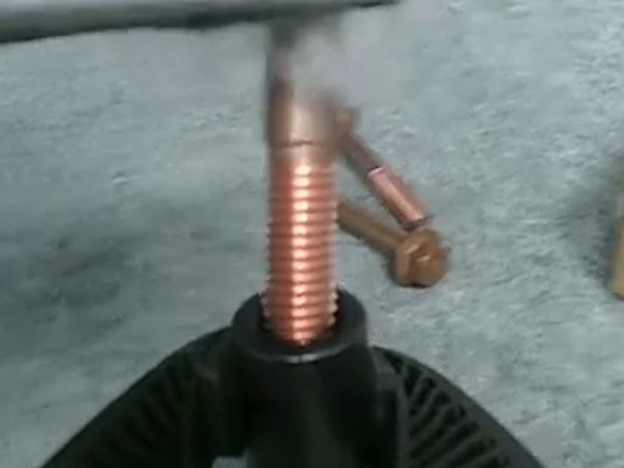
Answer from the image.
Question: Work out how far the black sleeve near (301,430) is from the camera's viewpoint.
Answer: approx. 11 centimeters

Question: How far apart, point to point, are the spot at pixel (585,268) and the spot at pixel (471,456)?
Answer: approx. 18 centimeters

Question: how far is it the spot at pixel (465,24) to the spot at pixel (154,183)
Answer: approx. 18 centimeters

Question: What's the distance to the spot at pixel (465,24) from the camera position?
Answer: approx. 40 centimeters

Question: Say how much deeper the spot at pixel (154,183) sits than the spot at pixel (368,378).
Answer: approx. 21 centimeters

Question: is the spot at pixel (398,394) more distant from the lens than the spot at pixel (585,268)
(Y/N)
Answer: N

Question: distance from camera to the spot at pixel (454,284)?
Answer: approx. 27 centimeters

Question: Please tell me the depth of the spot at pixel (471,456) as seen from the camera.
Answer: approx. 10 centimeters

